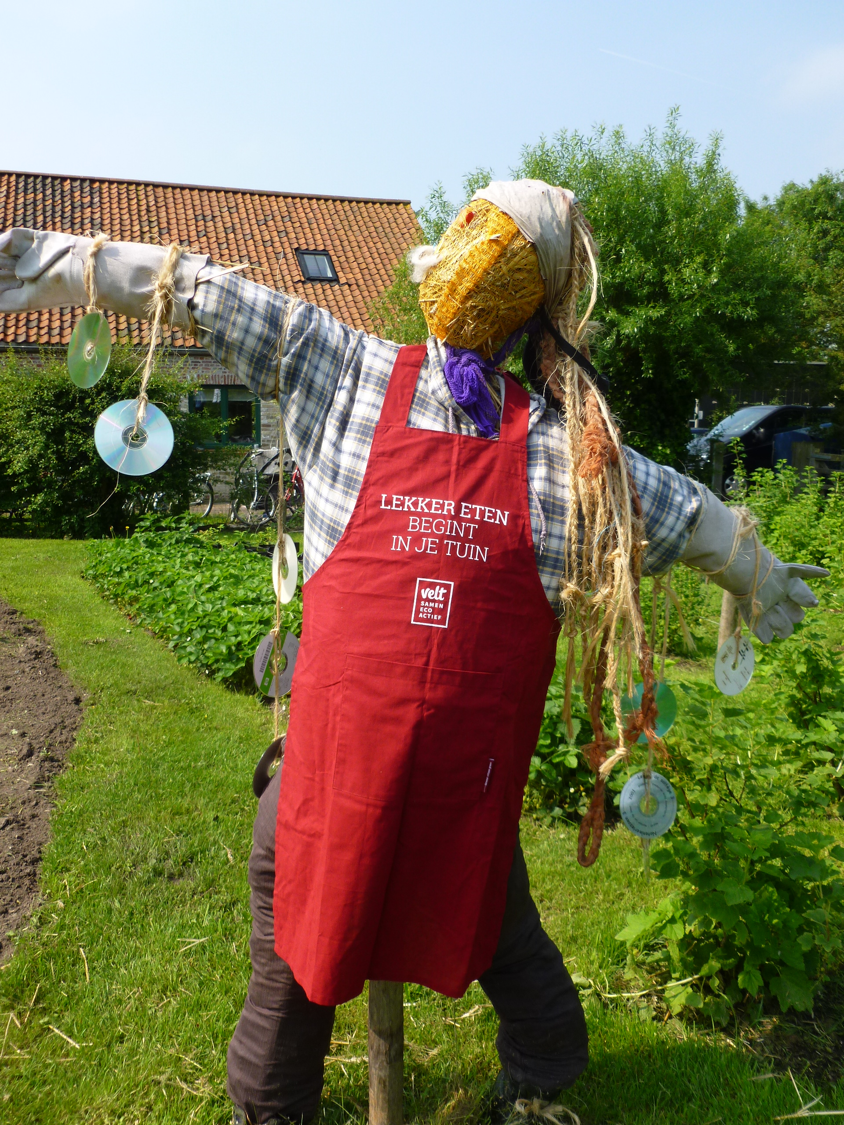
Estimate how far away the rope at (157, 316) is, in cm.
142.5
